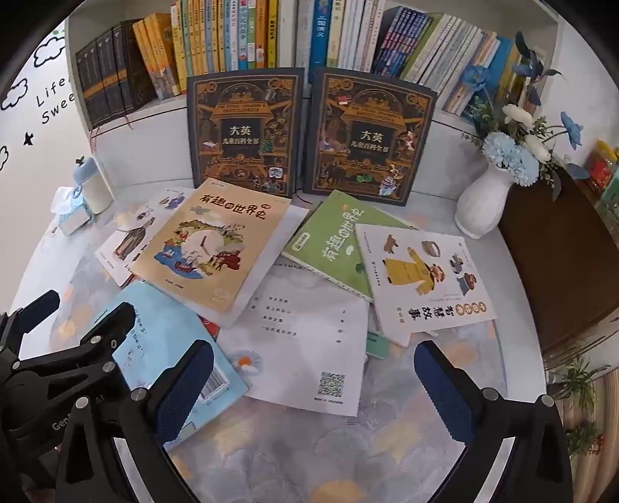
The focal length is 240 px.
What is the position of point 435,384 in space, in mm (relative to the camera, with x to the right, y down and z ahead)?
(51, 45, 82)

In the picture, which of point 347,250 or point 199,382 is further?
point 347,250

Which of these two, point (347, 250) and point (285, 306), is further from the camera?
point (347, 250)

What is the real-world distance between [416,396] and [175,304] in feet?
1.04

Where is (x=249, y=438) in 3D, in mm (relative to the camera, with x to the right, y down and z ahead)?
(-69, 180, 211)

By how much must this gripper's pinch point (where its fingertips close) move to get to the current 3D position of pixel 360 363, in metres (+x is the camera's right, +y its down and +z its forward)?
(0.052, 0.060, 0.116)

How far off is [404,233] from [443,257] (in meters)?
0.08

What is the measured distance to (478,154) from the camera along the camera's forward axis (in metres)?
0.36

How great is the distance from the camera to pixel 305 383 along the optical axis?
0.23 m

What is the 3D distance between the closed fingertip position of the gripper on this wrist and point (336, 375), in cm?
13.1

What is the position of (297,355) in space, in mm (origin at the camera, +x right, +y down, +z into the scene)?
(-16, 87, 249)

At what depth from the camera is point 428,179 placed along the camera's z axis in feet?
1.45

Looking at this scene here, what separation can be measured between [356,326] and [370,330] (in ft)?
0.06

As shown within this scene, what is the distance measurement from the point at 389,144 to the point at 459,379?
0.39 meters

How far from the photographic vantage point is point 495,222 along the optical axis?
0.35 metres

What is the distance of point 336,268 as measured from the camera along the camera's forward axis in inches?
11.82

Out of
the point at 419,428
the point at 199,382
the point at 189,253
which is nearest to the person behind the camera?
the point at 199,382

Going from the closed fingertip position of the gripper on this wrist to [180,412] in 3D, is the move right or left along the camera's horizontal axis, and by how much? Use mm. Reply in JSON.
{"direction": "left", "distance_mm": 51}

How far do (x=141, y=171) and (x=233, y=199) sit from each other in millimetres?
307

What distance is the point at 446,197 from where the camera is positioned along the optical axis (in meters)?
0.47

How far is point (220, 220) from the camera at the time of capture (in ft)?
1.13

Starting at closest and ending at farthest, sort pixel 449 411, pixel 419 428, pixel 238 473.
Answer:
pixel 449 411 < pixel 238 473 < pixel 419 428

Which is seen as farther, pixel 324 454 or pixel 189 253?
pixel 189 253

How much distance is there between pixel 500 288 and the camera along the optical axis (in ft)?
1.13

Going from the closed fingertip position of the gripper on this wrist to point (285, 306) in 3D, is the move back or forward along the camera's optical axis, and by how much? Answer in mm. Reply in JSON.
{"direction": "forward", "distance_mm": 152}

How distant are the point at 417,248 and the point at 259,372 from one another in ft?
0.93

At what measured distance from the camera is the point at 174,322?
0.25 metres
